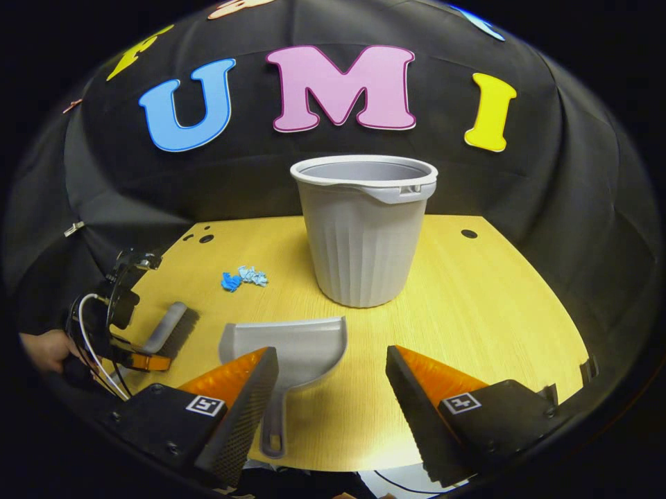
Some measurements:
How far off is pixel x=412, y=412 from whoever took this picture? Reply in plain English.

Roughly 7.6 centimeters.

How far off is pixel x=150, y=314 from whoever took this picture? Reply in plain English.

Roughly 35.5 centimeters.

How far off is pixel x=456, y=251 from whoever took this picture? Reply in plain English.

Roughly 46.9 centimeters.

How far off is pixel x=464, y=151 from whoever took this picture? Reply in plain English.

Roughly 43.4 centimeters.

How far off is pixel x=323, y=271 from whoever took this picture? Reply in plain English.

Roughly 35.3 centimeters.

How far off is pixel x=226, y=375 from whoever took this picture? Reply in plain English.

Roughly 9.3 centimeters.

